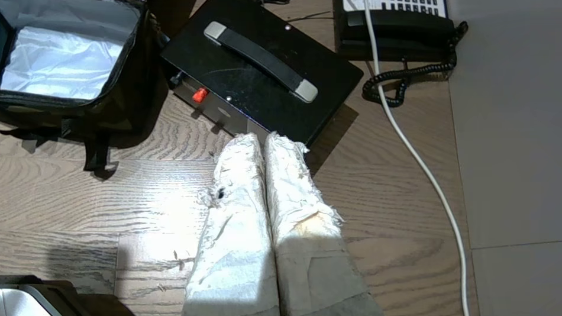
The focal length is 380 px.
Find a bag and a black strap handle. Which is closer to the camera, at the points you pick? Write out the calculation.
Bag: at (41, 53), depth ~ 75.0 cm
Black strap handle: at (217, 32), depth ~ 59.2 cm
Depths: 59.2 < 75.0
Closer to the camera: black strap handle
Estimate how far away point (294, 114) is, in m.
0.564
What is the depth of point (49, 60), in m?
0.746
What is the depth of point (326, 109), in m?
0.563
